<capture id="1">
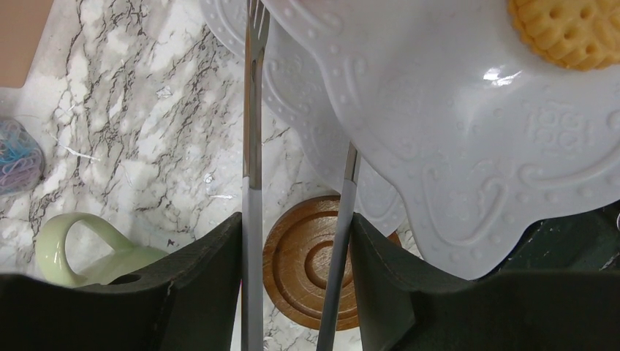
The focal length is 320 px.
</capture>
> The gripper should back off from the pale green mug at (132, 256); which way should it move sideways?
right
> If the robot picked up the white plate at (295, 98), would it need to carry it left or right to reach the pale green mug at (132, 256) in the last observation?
left
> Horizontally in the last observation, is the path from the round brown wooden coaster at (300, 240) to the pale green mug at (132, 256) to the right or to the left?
left
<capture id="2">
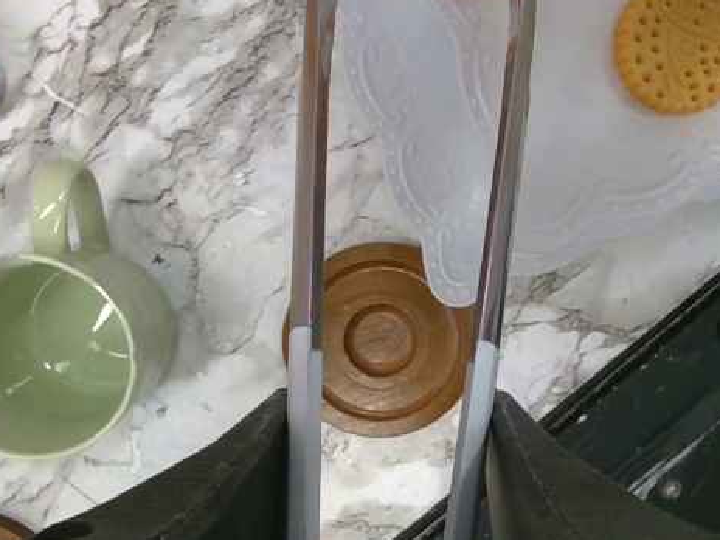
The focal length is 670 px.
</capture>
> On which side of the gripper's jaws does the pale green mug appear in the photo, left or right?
left
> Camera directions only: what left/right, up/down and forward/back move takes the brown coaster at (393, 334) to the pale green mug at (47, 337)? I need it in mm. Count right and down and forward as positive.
[-177, 1, -32]
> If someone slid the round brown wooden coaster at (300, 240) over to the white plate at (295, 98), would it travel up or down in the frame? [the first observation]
up
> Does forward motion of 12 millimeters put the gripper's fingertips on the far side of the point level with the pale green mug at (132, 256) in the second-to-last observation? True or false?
false
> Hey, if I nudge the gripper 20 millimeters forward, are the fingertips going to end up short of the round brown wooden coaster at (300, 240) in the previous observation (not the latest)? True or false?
true
